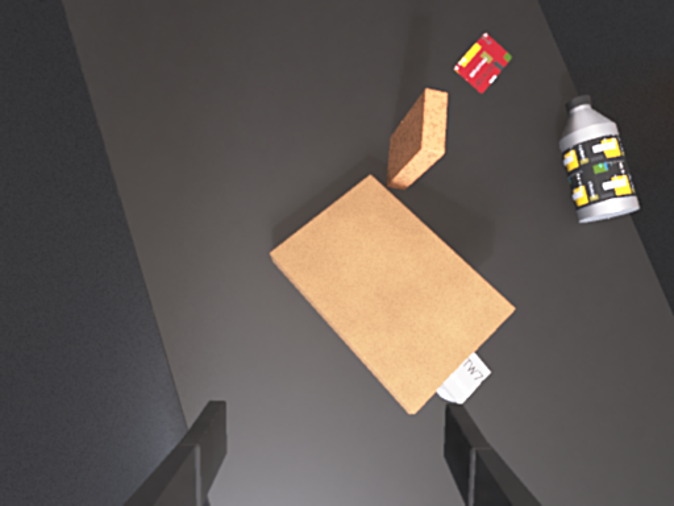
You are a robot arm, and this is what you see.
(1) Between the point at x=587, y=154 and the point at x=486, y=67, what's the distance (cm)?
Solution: about 18.9 centimeters
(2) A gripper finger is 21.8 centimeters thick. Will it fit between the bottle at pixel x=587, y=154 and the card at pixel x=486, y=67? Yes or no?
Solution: no
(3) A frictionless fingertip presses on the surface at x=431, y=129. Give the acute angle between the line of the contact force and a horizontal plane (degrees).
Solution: about 89°
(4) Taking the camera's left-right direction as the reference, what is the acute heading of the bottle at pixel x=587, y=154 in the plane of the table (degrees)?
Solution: about 80°
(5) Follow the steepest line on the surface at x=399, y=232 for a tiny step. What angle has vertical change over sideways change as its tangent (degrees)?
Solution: about 16°
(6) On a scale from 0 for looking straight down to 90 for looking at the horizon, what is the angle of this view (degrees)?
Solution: about 15°
